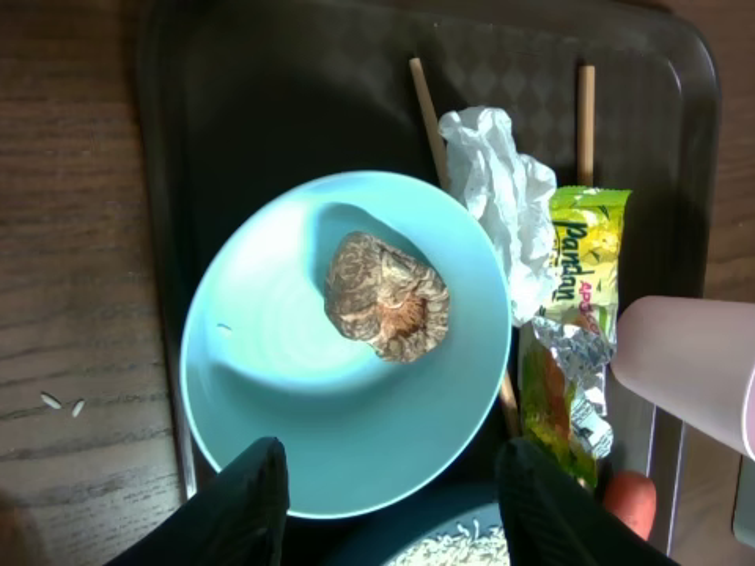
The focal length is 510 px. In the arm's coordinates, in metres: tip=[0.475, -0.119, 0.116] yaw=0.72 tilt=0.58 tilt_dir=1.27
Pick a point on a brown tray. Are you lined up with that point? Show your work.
Brown tray: pixel (277, 96)
Where the gripper would land: (245, 326)
Error right in the picture: about 0.015 m
Error up in the picture: about 0.087 m
Picture right, in the arm's axes = (cos(yaw), sin(yaw)) = (cos(0.72), sin(0.72)) = (0.752, 0.659)
Picture up, in the arm's axes = (-sin(yaw), cos(yaw)) = (-0.659, 0.752)
Move = error right * picture right + error up * picture up = 0.015 * (0.752, 0.659) + 0.087 * (-0.659, 0.752) = (-0.046, 0.075) m
New position = tip + move = (0.475, -0.119) + (-0.046, 0.075) = (0.429, -0.044) m
Length of the move = sqrt((-0.046)^2 + 0.075^2) = 0.088 m
Lined up (within 0.02 m)? 0.088 >= 0.02, so no
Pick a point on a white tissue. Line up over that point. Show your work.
White tissue: pixel (502, 181)
Where the gripper would land: (245, 326)
Error right in the picture: about 0.076 m
Error up in the picture: about 0.055 m
Picture right, in the arm's axes = (cos(yaw), sin(yaw)) = (cos(0.72), sin(0.72)) = (0.752, 0.659)
Picture up, in the arm's axes = (-sin(yaw), cos(yaw)) = (-0.659, 0.752)
Move = error right * picture right + error up * picture up = 0.076 * (0.752, 0.659) + 0.055 * (-0.659, 0.752) = (0.021, 0.091) m
New position = tip + move = (0.475, -0.119) + (0.021, 0.091) = (0.496, -0.028) m
Length of the move = sqrt(0.021^2 + 0.091^2) = 0.093 m
Lined up before the move (within 0.02 m)? 0.093 >= 0.02, so no
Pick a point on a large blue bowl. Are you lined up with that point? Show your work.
Large blue bowl: pixel (371, 418)
Where the gripper would land: (245, 326)
Error right in the picture: about 0.048 m
Error up in the picture: about -0.044 m
Picture right, in the arm's axes = (cos(yaw), sin(yaw)) = (cos(0.72), sin(0.72)) = (0.752, 0.659)
Picture up, in the arm's axes = (-sin(yaw), cos(yaw)) = (-0.659, 0.752)
Move = error right * picture right + error up * picture up = 0.048 * (0.752, 0.659) + (-0.044) * (-0.659, 0.752) = (0.065, -0.001) m
New position = tip + move = (0.475, -0.119) + (0.065, -0.001) = (0.540, -0.120) m
Length of the move = sqrt(0.065^2 + (-0.001)^2) = 0.065 m
Lined up (within 0.02 m)? 0.065 >= 0.02, so no
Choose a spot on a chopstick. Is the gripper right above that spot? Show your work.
Chopstick: pixel (414, 68)
Where the gripper would land: (245, 326)
Error right in the picture: about 0.071 m
Error up in the picture: about 0.102 m
Picture right, in the arm's axes = (cos(yaw), sin(yaw)) = (cos(0.72), sin(0.72)) = (0.752, 0.659)
Picture up, in the arm's axes = (-sin(yaw), cos(yaw)) = (-0.659, 0.752)
Move = error right * picture right + error up * picture up = 0.071 * (0.752, 0.659) + 0.102 * (-0.659, 0.752) = (-0.014, 0.123) m
New position = tip + move = (0.475, -0.119) + (-0.014, 0.123) = (0.461, 0.004) m
Length of the move = sqrt((-0.014)^2 + 0.123^2) = 0.124 m
Lined up (within 0.02 m)? 0.124 >= 0.02, so no
